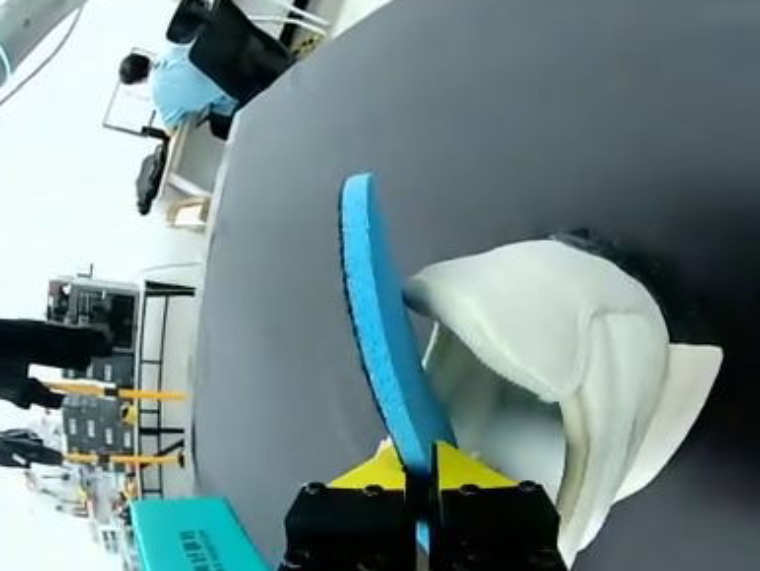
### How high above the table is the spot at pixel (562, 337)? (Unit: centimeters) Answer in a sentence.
It's 10.3 centimeters up.

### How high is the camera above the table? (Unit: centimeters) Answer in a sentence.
The camera is at 18.8 centimeters.

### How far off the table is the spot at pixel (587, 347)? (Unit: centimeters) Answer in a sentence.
It's 9.6 centimeters up.

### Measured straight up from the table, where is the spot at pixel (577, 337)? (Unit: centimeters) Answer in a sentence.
It's 9.9 centimeters up.

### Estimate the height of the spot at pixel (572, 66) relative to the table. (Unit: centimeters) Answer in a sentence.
It's 0.0 centimeters up.

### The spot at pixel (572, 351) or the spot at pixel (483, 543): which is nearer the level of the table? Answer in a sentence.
It's the spot at pixel (572, 351).

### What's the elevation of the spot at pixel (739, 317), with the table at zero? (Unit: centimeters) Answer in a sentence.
Its height is 0.0 centimeters.

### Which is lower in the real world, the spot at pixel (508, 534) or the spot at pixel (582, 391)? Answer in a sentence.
It's the spot at pixel (582, 391).

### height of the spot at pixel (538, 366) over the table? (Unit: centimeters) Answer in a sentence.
It's 10.8 centimeters up.

